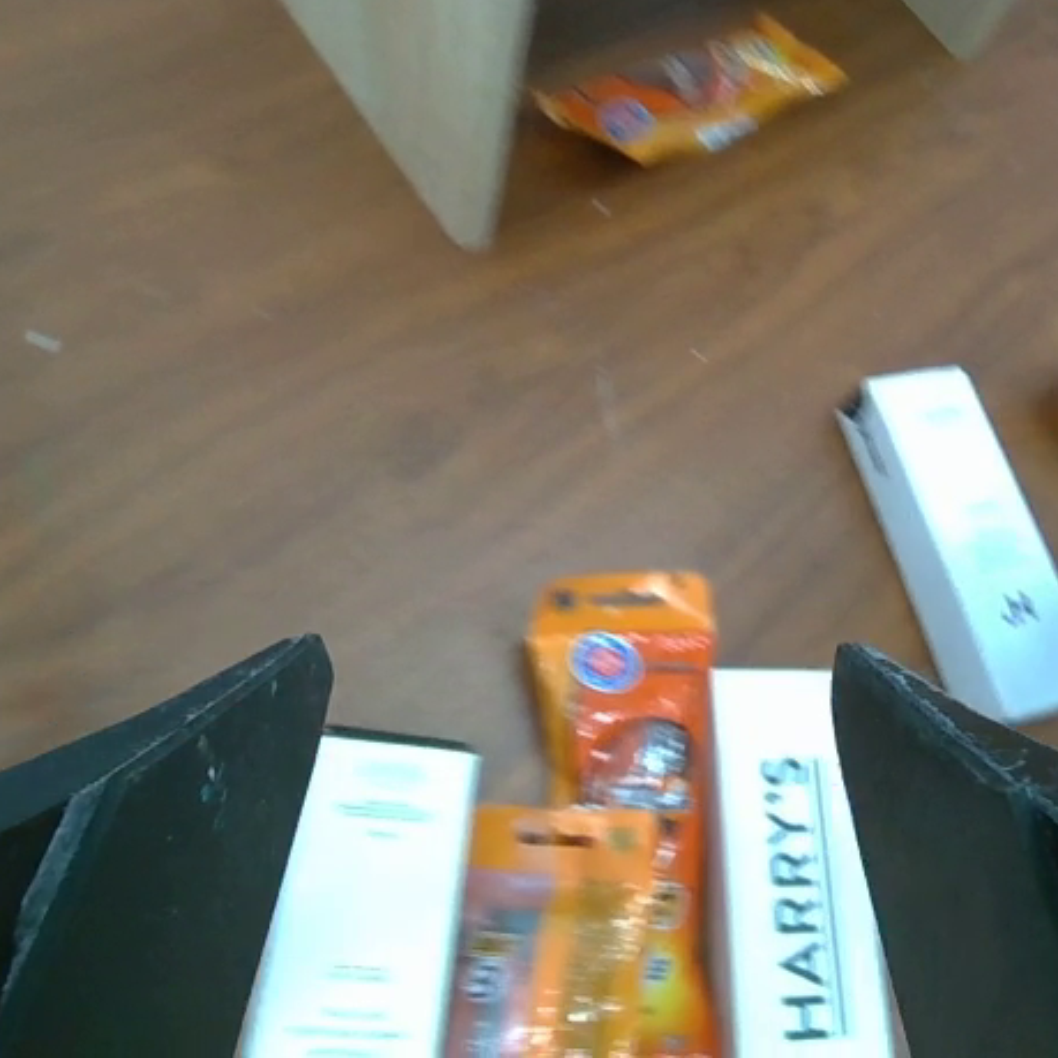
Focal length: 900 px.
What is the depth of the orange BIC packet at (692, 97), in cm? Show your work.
Real size ≈ 5.4 cm
Opposite edges: (677, 53), (711, 151)
Apparent size = √((711 − 677)² + (151 − 53)²) = 104 px
Distance from the camera = focal length × real size ÷ apparent size = 900 × 5.4 ÷ 104 = 46.7 cm
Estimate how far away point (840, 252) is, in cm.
50.3
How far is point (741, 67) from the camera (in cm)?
49.7
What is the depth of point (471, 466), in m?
0.397
